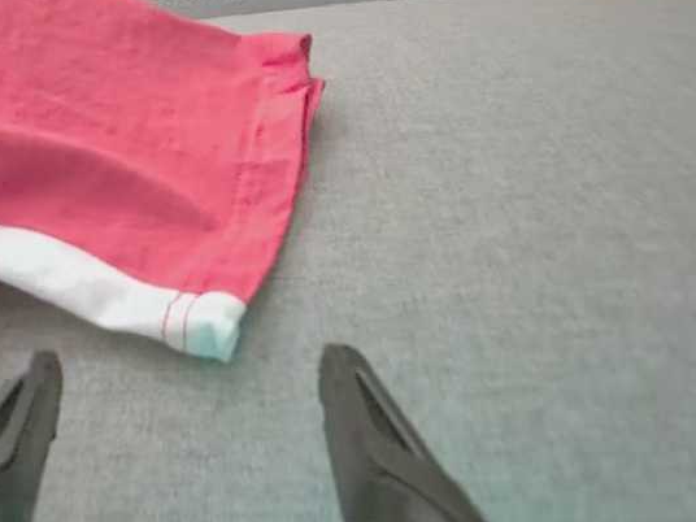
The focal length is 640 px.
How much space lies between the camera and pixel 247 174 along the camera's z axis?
0.200 meters

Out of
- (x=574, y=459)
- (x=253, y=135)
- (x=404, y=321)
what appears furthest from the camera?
(x=253, y=135)

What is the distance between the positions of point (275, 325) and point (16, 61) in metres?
0.123

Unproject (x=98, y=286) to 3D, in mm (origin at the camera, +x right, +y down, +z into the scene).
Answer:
(-63, 6, 154)

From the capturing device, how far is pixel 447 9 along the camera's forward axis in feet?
1.215

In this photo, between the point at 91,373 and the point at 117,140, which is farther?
the point at 117,140

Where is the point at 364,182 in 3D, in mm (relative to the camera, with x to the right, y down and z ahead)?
(4, -25, 218)

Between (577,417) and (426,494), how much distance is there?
83 mm

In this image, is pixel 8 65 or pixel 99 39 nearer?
pixel 8 65

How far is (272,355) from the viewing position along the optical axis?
159mm

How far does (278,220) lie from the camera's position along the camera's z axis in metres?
0.189

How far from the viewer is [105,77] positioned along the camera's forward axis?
0.207 m

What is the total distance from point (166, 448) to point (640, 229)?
14.8 cm

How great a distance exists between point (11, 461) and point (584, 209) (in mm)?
182

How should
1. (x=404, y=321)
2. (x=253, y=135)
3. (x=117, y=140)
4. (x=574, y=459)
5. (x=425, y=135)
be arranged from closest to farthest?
(x=574, y=459), (x=404, y=321), (x=117, y=140), (x=253, y=135), (x=425, y=135)

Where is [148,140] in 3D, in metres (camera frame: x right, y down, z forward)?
(-0.062, -0.039, 0.199)

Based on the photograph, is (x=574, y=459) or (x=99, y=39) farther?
(x=99, y=39)

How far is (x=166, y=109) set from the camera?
0.694ft

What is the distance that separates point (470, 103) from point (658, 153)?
6.4 centimetres

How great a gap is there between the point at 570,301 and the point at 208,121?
0.397 ft

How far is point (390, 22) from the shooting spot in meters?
0.349

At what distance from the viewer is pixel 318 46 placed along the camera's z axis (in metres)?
0.316

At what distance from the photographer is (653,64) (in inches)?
11.87
